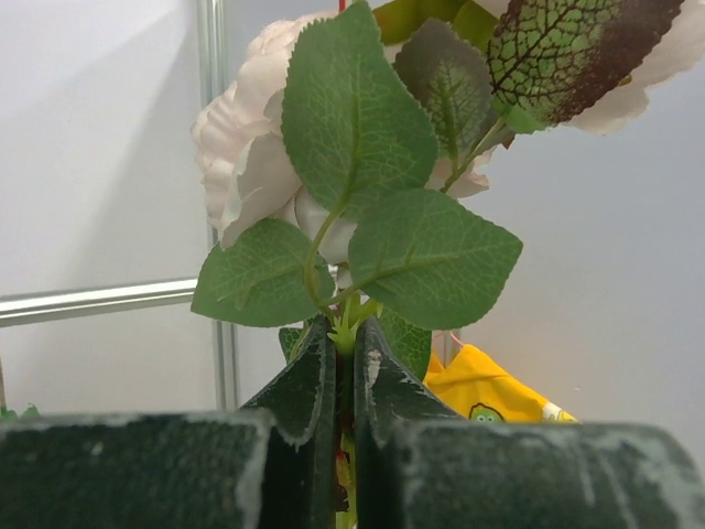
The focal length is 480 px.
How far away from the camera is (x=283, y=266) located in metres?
0.111

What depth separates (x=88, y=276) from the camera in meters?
0.568

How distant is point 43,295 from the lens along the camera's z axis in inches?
11.96

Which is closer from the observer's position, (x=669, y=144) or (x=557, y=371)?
(x=669, y=144)

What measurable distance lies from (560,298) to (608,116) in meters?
0.539

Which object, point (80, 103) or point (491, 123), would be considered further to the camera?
point (80, 103)

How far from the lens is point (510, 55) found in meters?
0.088

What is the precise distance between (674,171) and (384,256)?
56.6 cm

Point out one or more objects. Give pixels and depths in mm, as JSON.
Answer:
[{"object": "green rose stem", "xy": [346, 331], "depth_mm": 124}, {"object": "pale bloom", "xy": [242, 143], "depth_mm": 107}]

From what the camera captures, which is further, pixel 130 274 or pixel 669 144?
pixel 130 274

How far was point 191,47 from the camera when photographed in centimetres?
70.2

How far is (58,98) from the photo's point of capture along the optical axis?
528 millimetres

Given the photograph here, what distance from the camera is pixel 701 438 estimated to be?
0.555 meters

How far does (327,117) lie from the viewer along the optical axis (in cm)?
9.1

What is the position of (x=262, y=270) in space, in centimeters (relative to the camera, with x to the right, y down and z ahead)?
(-2.1, 0.1, 11.2)

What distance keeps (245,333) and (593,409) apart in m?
0.522

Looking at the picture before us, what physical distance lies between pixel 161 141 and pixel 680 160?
650mm

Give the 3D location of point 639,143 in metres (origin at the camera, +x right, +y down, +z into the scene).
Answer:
(0.328, -0.138, 0.541)
